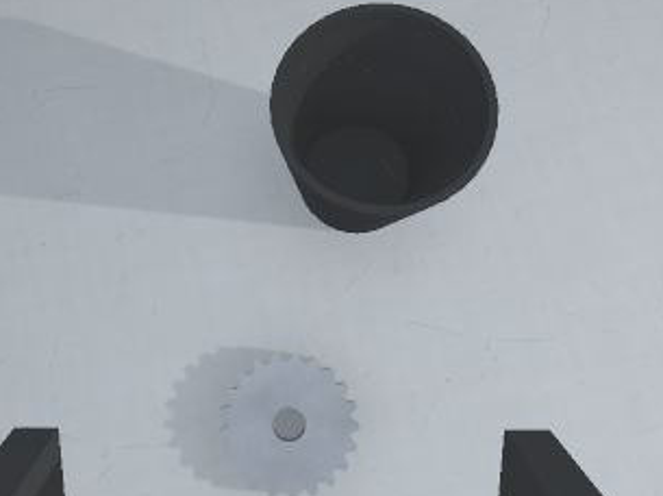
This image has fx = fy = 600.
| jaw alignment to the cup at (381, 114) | Right 0.043 m / up 0.065 m |
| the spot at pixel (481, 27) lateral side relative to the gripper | Right |
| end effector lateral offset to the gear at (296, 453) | Right 0.007 m |
